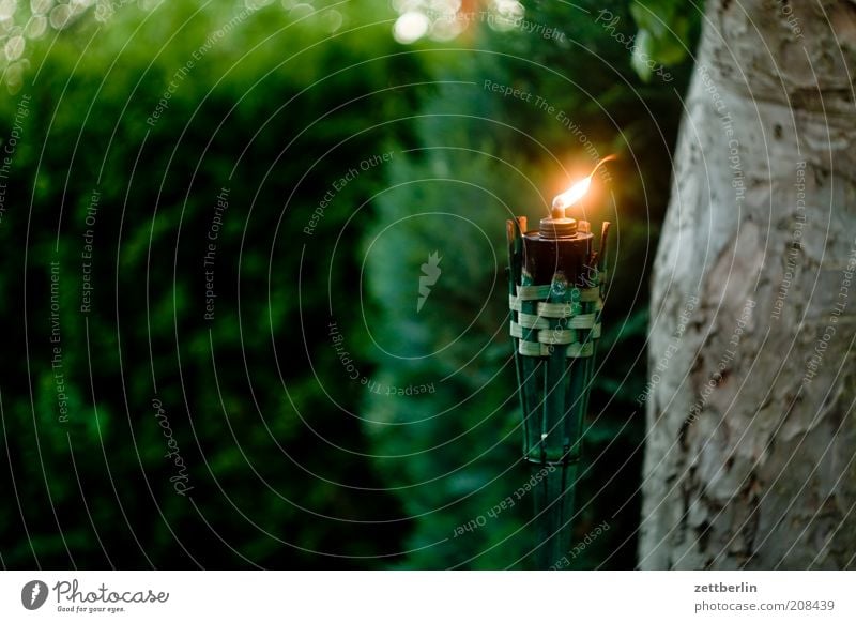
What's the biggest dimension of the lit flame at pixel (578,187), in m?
0.07 m
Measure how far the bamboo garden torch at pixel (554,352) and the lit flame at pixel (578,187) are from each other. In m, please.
0.15 m
